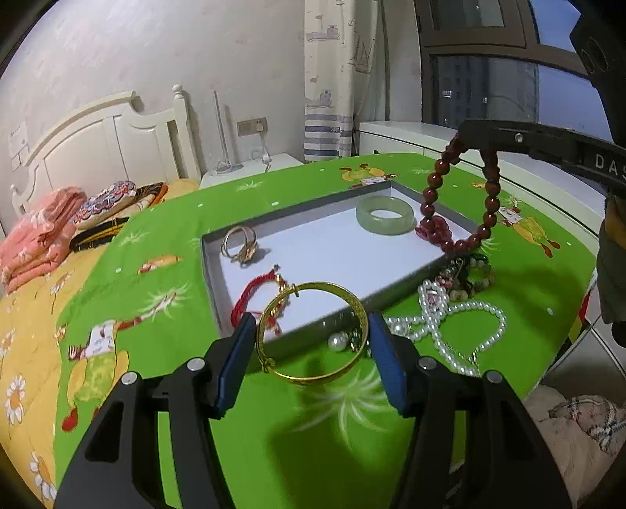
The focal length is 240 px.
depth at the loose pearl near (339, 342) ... 17 cm
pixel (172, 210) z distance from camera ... 43 cm
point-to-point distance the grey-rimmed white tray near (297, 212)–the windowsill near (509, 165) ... 47 cm
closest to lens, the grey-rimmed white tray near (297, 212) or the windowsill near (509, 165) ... The grey-rimmed white tray
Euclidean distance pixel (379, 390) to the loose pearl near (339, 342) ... 5 cm
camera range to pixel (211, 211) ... 39 cm
